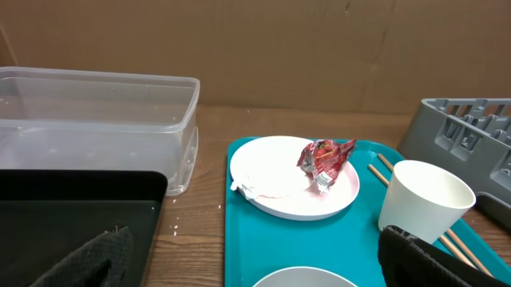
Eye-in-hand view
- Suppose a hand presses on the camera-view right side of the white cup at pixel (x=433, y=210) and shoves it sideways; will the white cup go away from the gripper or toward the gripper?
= toward the gripper
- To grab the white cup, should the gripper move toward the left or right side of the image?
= right
